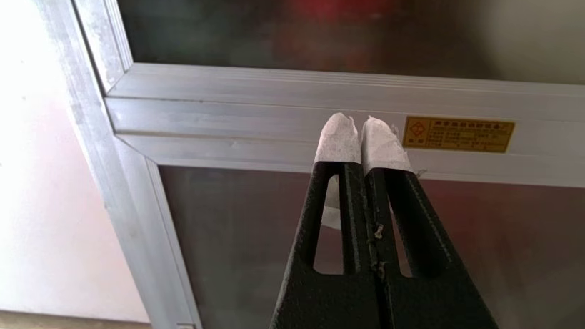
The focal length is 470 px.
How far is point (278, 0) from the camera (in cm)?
34.4
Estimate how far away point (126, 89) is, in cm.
40.1
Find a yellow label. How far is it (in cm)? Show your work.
Pixel: (458, 135)
Edges: (402, 131), (511, 137)
Span in the image = sqrt((511 - 402)**2 + (137 - 131)**2) = 109 px
Physical span ~ 9.4 cm
Distance = focal length * physical span / span in the image = 470 * 9.4 / 109 = 40.5 cm
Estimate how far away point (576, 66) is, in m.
0.362
